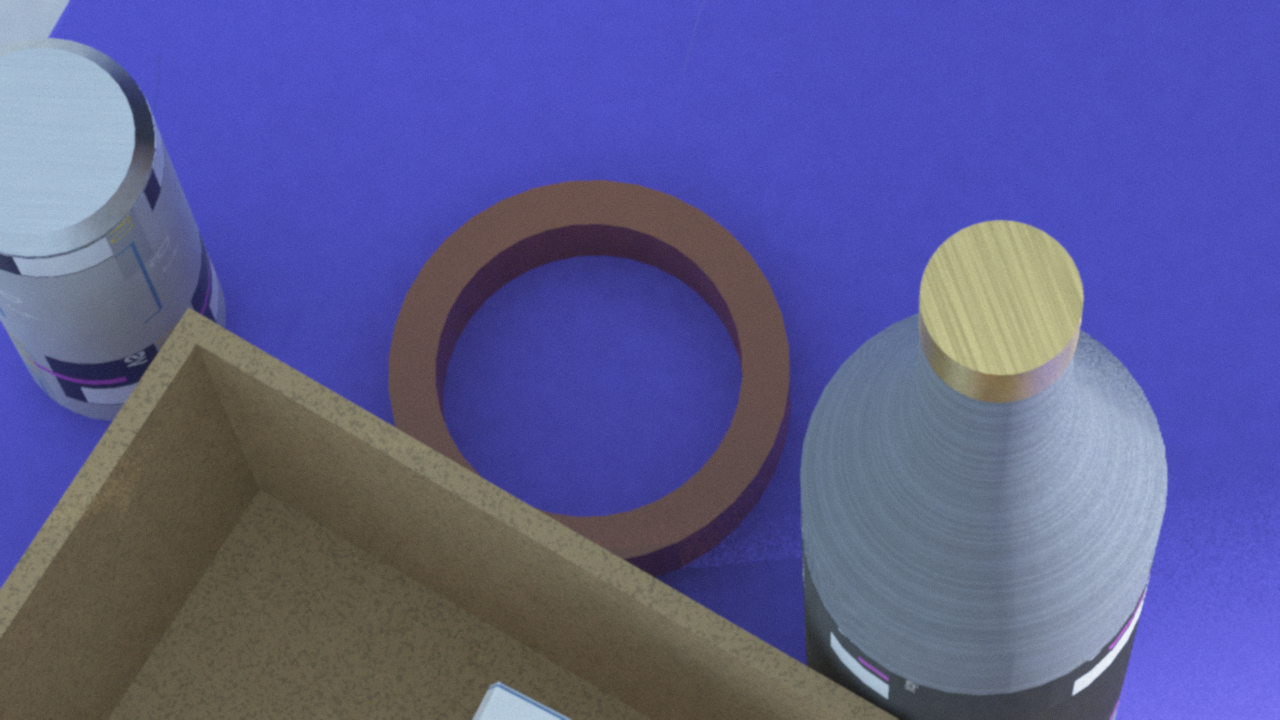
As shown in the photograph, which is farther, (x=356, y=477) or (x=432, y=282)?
(x=432, y=282)

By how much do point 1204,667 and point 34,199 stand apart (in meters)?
0.311

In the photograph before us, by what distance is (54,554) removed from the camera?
3.364 ft

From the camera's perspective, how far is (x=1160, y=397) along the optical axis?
1.151 metres

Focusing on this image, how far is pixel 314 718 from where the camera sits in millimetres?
1132

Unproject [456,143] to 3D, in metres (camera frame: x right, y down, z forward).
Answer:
(-0.047, -0.056, 1.180)

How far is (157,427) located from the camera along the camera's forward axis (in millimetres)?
1045

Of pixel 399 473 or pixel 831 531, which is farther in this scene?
pixel 399 473

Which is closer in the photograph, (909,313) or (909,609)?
(909,609)

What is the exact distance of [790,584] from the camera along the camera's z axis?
1.140 metres

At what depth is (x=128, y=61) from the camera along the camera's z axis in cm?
119.1

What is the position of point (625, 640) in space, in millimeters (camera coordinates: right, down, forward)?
(-3, 65, 1062)

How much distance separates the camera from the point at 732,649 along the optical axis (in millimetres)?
1012

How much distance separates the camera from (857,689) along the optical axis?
1.015 meters

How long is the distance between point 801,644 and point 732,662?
0.119m

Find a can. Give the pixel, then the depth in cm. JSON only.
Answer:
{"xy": [91, 227], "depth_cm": 103.6}

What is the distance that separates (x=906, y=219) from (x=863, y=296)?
23 millimetres

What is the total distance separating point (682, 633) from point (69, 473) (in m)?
0.207

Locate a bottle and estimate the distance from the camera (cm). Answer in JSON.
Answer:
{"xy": [982, 498], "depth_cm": 90.4}
